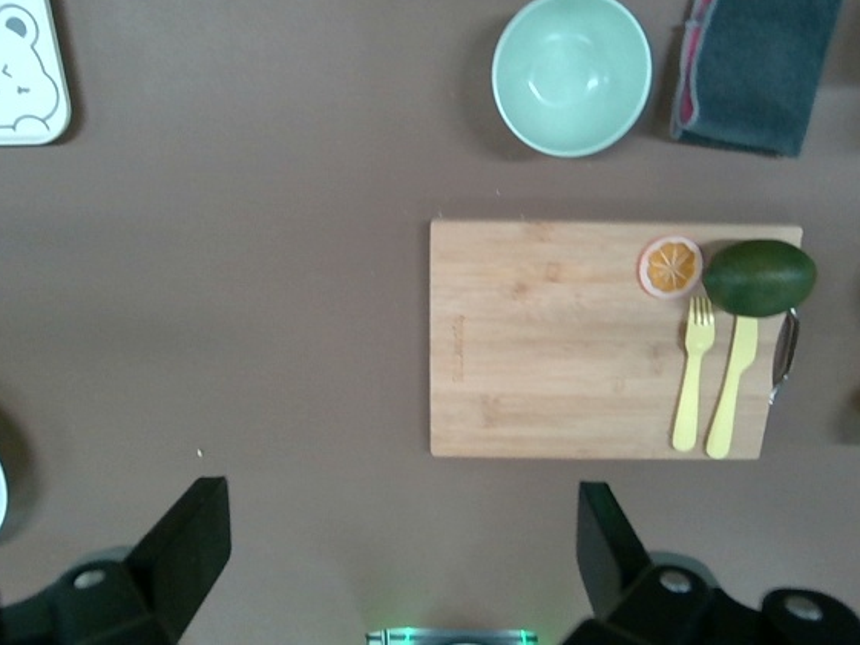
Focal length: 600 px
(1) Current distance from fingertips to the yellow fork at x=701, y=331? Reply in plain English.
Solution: Distance from the claw tips to the yellow fork at x=701, y=331 is estimated at 44.6 centimetres.
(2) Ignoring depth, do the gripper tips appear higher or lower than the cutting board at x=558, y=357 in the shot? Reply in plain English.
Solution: The gripper tips are lower in the shot.
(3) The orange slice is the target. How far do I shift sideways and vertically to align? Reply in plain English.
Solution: The alignment correction needed for the orange slice in the end effector's frame is 21.1 centimetres to the right and 3.3 centimetres up.
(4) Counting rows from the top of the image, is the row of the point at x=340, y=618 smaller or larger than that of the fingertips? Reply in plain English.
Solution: The row number is larger for the point at x=340, y=618.
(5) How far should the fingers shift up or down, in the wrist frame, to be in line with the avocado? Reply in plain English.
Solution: In the eye-in-hand camera, the up/down gap between the gripper's aim and the avocado is 2.5 centimetres up.
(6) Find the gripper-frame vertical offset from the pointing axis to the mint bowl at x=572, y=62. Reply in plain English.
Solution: To line the gripper up with the mint bowl in its own frame, it must move 19.9 centimetres up.
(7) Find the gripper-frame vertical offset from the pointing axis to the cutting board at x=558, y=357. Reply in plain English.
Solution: The gripper's vertical error to the cutting board at x=558, y=357, expressed in its own frame, is 5.9 centimetres down.
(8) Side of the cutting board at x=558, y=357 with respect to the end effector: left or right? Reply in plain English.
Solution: The cutting board at x=558, y=357 is positioned to the gripper's right.
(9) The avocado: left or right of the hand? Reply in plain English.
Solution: Compared with the jaws, the avocado is off to the right.
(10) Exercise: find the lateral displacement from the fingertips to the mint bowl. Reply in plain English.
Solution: Taken left-right from the claw, the mint bowl is located 11.5 centimetres to the right.
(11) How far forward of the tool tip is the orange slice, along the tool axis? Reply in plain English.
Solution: Depth-wise, along the approach, the orange slice lies in front of the fingers by 36.6 centimetres.
